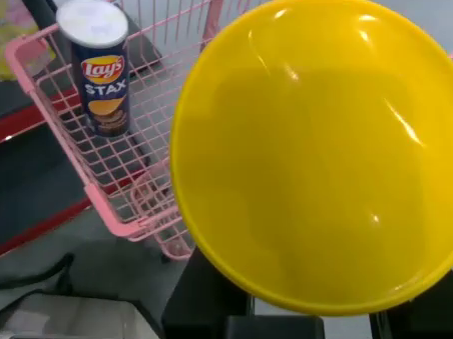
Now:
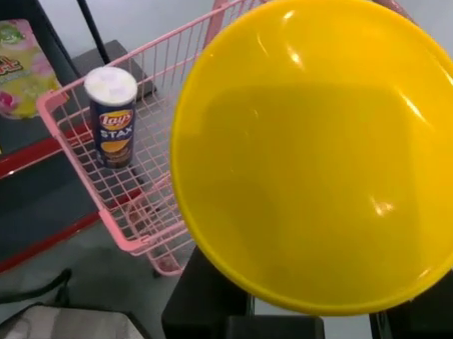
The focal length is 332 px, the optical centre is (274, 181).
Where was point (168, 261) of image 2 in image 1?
[178, 244]
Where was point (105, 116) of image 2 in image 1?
[88, 63]
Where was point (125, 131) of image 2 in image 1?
[117, 87]
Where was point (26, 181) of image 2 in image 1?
[21, 158]
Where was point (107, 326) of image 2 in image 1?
[113, 315]
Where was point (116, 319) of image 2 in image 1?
[123, 308]
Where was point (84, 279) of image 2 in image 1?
[88, 264]
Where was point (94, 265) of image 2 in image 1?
[98, 249]
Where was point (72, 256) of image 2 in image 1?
[75, 239]
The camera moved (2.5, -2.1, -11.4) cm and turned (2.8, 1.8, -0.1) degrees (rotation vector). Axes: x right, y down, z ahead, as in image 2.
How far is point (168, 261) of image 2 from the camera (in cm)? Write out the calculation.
Same point in image 1: (178, 244)
Lens distortion: small
With the camera's turn undone = (178, 244) rotated by (-2.8, -1.8, 0.1) degrees = (165, 262)
Disparity in x = 165 − 168 = -3 px, too small to triangulate
Depth ≈ 114.3 cm
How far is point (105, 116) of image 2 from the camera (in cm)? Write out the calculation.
Same point in image 1: (88, 63)
Lens distortion: small
With the camera's turn undone = (88, 63) rotated by (-2.8, -1.8, 0.1) degrees = (77, 79)
Disparity in y = 79 − 116 = -37 px
Pixels from centre = 79 − 181 = -102 px
Depth = (focal length × move down − pixels from centre × move ahead) / disparity = (332 × (-2.1) − (-102) × (-11.4)) / (-37) = (-697.2 − 1162.8) / (-37) = -1860 / (-37) = 50.3 cm
